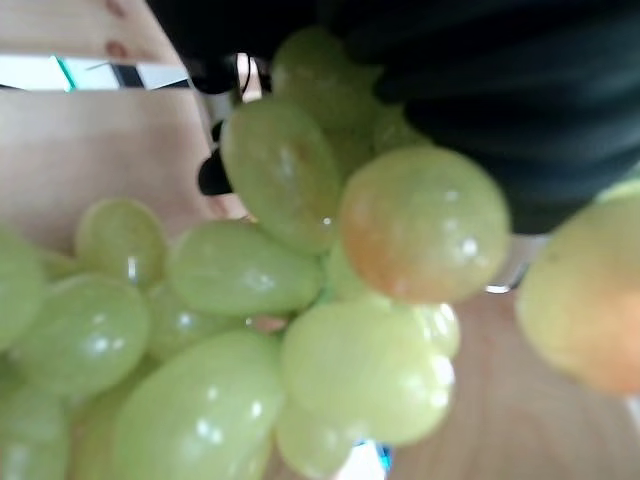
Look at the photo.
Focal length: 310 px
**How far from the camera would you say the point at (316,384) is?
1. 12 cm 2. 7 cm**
2

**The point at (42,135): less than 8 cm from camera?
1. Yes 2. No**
2

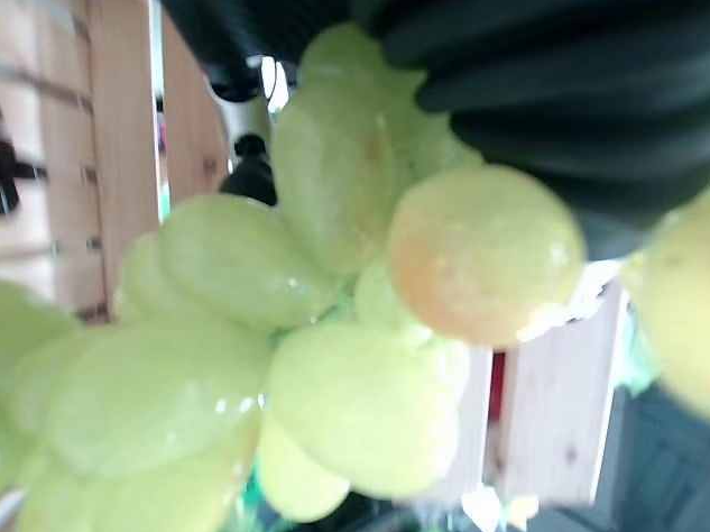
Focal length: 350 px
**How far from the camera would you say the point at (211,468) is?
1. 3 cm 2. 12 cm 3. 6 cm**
3

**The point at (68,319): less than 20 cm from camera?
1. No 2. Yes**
2

